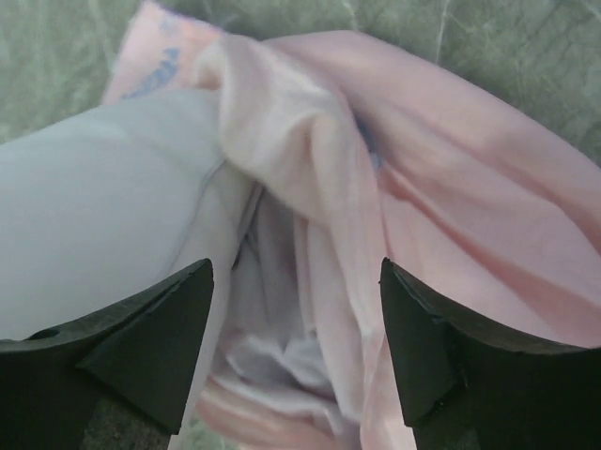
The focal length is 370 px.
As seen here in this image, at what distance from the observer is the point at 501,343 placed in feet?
0.222

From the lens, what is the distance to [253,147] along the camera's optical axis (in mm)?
185

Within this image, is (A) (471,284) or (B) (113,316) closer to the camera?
(B) (113,316)

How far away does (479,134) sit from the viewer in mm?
194

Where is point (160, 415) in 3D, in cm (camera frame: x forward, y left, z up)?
(9.8, 4.0, -5.2)

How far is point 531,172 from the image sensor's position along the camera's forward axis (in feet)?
0.629

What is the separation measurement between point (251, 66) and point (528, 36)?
0.526ft

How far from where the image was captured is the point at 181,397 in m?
0.114

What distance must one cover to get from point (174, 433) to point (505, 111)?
20.4 cm

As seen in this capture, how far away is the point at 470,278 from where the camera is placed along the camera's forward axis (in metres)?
0.184

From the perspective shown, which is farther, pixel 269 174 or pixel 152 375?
pixel 269 174

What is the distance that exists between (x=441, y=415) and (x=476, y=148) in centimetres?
15.3

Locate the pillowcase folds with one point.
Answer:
[376,187]

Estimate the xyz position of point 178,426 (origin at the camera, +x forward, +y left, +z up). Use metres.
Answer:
(0.112, 0.039, -0.062)

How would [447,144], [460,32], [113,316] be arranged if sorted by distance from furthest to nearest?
[460,32], [447,144], [113,316]

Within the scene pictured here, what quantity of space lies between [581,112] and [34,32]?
478 millimetres

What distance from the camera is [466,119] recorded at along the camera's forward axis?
19.5 centimetres

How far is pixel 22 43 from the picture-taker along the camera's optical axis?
37.8 centimetres
